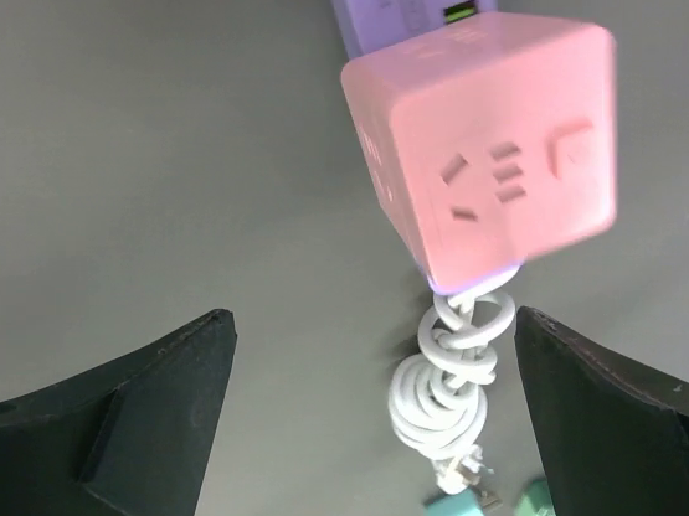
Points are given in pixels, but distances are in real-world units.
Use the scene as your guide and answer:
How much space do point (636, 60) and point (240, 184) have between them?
193mm

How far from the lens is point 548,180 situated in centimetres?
13.5

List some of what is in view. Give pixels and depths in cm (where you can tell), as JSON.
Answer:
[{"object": "pink cube socket", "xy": [489, 144], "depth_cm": 12.6}, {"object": "white coiled cable", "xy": [451, 381]}]

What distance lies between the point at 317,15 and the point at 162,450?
15.8cm

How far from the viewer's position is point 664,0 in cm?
20.7

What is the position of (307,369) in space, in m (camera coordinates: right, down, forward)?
(-0.021, 0.065, 0.284)

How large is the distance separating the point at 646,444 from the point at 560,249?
21.8cm

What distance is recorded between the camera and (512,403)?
1.130 feet

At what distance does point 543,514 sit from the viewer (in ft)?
1.293

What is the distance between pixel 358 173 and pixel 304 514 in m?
0.275

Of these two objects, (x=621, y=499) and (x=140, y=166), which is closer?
(x=621, y=499)

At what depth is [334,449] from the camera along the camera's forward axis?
0.330m

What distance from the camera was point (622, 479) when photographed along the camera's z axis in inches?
3.19

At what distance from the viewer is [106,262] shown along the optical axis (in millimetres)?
223

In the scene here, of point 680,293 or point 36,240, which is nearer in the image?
point 36,240

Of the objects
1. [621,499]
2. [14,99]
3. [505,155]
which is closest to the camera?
[621,499]

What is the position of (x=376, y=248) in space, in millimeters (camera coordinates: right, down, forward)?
(17, -5, 248)

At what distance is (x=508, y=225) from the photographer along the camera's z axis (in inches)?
5.52
